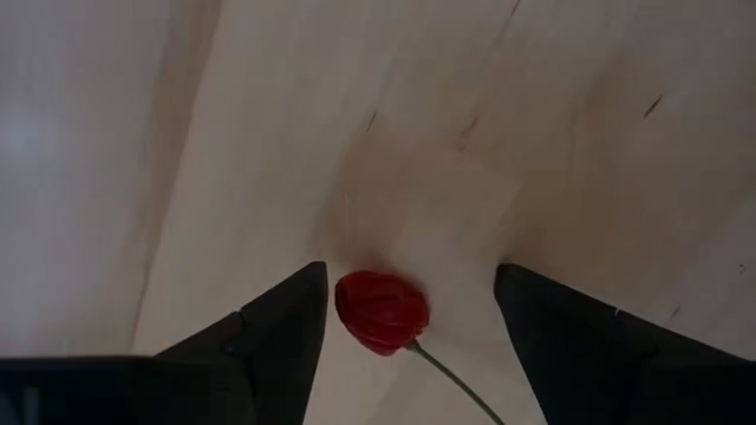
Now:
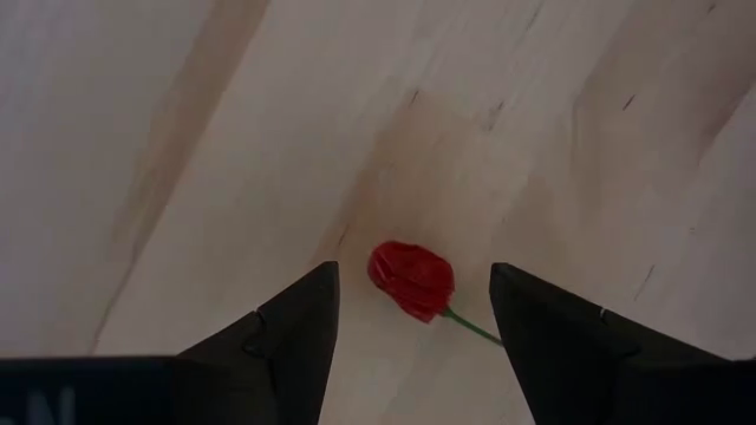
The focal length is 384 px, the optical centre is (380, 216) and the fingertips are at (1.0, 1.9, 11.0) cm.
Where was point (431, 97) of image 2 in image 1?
[392, 119]
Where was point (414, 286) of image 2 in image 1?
[377, 324]
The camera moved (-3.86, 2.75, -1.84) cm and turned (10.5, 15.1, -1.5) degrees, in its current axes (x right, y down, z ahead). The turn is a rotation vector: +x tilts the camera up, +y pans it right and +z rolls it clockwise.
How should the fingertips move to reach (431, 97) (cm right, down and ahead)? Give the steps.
In image 1: (392, 119)
Lens distortion: small
Corrected for the turn = (392, 119) rotated by (-10.5, -15.1, 1.5) degrees = (292, 189)
Disparity in x = 292 - 431 = -139 px
Pixels from centre = 292 - 380 = -88 px
Depth = (focal length * move right - pixels from centre * move ahead) / disparity = (384 * (-3.86) - (-88) * (-1.84)) / (-139) = (-1482.24 - 161.92) / (-139) = -1644.16 / (-139) = 11.8 cm
Right of the camera = (x - centre x) * depth / focal length = (431 - 380) * 11.8 / 384 = 1.6 cm
Down from the camera = (y - centre y) * depth / focal length = (97 - 216) * 11.8 / 384 = -3.7 cm
Offset = (right, down, depth) - fingertips = (1.6, -3.7, 11.8) - (1.0, 1.9, 11.0) = (0.6, -5.6, 0.8) cm
Between the fingers? no
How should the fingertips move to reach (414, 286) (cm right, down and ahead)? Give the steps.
In image 1: (377, 324)
Lens distortion: small
Corrected for the turn = (377, 324) rotated by (-10.5, -15.1, 1.5) degrees = (264, 410)
Disparity in x = 264 - 414 = -150 px
Pixels from centre = 264 - 380 = -116 px
Depth = (focal length * move right - pixels from centre * move ahead) / disparity = (384 * (-3.86) - (-116) * (-1.84)) / (-150) = (-1482.24 - 213.44) / (-150) = -1695.68 / (-150) = 11.3 cm
Right of the camera = (x - centre x) * depth / focal length = (414 - 380) * 11.3 / 384 = 1.0 cm
Down from the camera = (y - centre y) * depth / focal length = (286 - 216) * 11.3 / 384 = 2.1 cm
Offset = (right, down, depth) - fingertips = (1.0, 2.1, 11.3) - (1.0, 1.9, 11.0) = (0.0, 0.2, 0.3) cm
Between the fingers? yes
